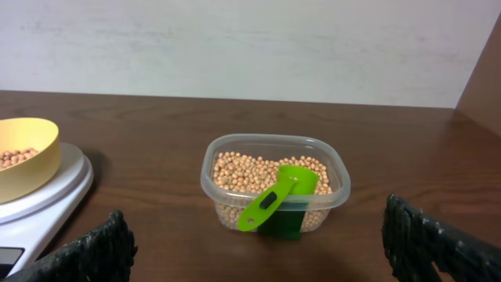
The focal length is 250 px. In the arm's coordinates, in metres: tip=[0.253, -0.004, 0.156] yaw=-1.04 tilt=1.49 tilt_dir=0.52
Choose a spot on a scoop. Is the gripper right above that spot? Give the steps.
Scoop: pixel (286, 187)
Where the gripper would land: below the image
Offset right in the image ≈ 0.043 m
Offset up in the image ≈ 0.128 m
Image right, in the arm's axes = (cos(yaw), sin(yaw)) = (cos(-1.04), sin(-1.04)) = (0.506, -0.862)
Image up, in the arm's axes = (-sin(yaw), cos(yaw)) = (0.862, 0.506)
Move = offset right * image right + offset up * image up = 0.043 * (0.506, -0.862) + 0.128 * (0.862, 0.506) = (0.132, 0.028) m
Goal = tip + move = (0.253, -0.004) + (0.132, 0.028) = (0.385, 0.024) m
Distance to move = sqrt(0.132^2 + 0.028^2) = 0.135 m
Lined up (within 0.02 m)? 0.135 >= 0.02, so no
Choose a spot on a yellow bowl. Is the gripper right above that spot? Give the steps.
Yellow bowl: pixel (27, 132)
Where the gripper would land: below the image
Offset right in the image ≈ -0.277 m
Offset up in the image ≈ 0.217 m
Image right, in the arm's axes = (cos(yaw), sin(yaw)) = (cos(-1.04), sin(-1.04)) = (0.506, -0.862)
Image up, in the arm's axes = (-sin(yaw), cos(yaw)) = (0.862, 0.506)
Move = offset right * image right + offset up * image up = -0.277 * (0.506, -0.862) + 0.217 * (0.862, 0.506) = (0.047, 0.349) m
Goal = tip + move = (0.253, -0.004) + (0.047, 0.349) = (0.300, 0.345) m
Distance to move = sqrt(0.047^2 + 0.349^2) = 0.352 m
Lined up (within 0.02 m)? 0.352 >= 0.02, so no
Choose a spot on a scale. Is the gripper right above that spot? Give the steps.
Scale: pixel (34, 215)
Where the gripper would land: below the image
Offset right in the image ≈ -0.221 m
Offset up in the image ≈ 0.129 m
Image right, in the arm's axes = (cos(yaw), sin(yaw)) = (cos(-1.04), sin(-1.04)) = (0.506, -0.862)
Image up, in the arm's axes = (-sin(yaw), cos(yaw)) = (0.862, 0.506)
Move = offset right * image right + offset up * image up = -0.221 * (0.506, -0.862) + 0.129 * (0.862, 0.506) = (-0.001, 0.256) m
Goal = tip + move = (0.253, -0.004) + (-0.001, 0.256) = (0.252, 0.252) m
Distance to move = sqrt((-0.001)^2 + 0.256^2) = 0.256 m
Lined up (within 0.02 m)? 0.256 >= 0.02, so no
